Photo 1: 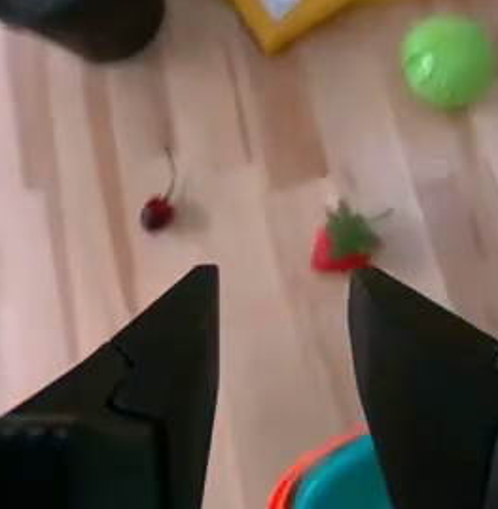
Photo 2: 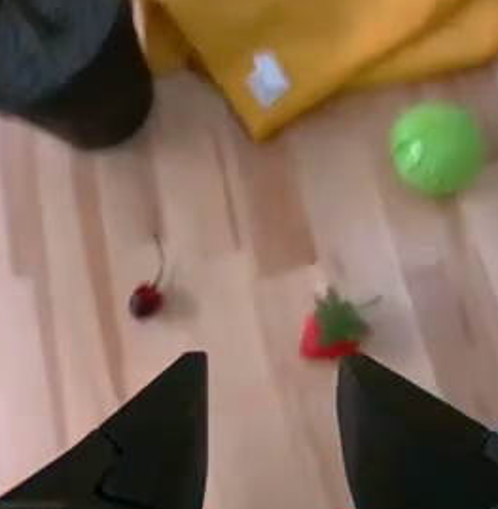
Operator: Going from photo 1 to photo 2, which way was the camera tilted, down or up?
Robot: up
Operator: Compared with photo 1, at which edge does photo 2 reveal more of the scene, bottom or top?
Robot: top
